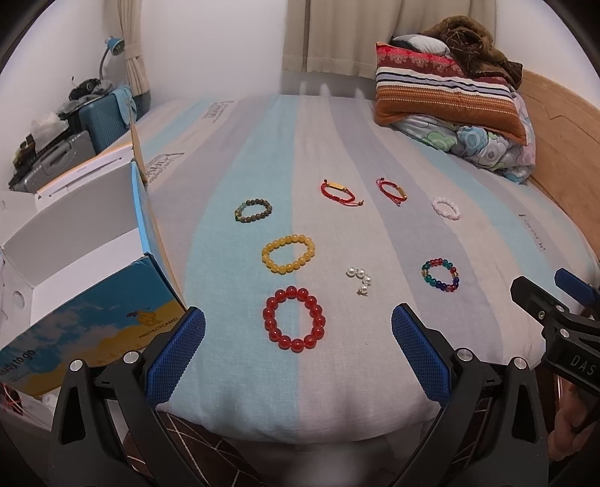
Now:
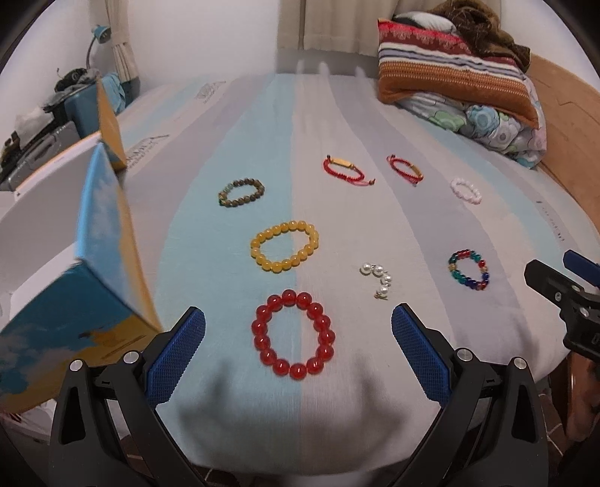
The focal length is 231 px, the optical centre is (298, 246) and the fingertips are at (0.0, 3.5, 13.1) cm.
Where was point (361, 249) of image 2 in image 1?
[348, 257]
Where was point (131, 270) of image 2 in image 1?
[167, 269]
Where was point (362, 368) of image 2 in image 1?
[346, 344]
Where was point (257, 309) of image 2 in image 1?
[266, 300]
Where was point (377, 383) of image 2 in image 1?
[358, 357]
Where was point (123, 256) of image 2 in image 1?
[162, 257]
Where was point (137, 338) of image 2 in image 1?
[172, 320]
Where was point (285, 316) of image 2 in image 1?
[288, 305]
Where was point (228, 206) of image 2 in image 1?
[243, 221]
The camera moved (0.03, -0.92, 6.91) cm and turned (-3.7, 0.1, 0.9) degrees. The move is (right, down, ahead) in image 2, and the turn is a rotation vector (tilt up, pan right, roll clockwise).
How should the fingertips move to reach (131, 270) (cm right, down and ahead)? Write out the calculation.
In image 1: (167, 269)
Lens distortion: too large to triangulate
Estimated depth ≈ 17.3 cm
Right of the camera ≈ -15.5 cm
Down from the camera ≈ 2.3 cm
Offset = (right, down, depth) - fingertips = (-15.5, 2.3, 17.3) - (0.0, 3.5, 13.1) = (-15.5, -1.2, 4.2) cm
Between the fingers? no
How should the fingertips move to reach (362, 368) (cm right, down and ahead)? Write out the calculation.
In image 1: (346, 344)
Lens distortion: too large to triangulate
Estimated depth ≈ 16.4 cm
Right of the camera ≈ 5.2 cm
Down from the camera ≈ 9.9 cm
Offset = (right, down, depth) - fingertips = (5.2, 9.9, 16.4) - (0.0, 3.5, 13.1) = (5.2, 6.4, 3.3) cm
Between the fingers? no
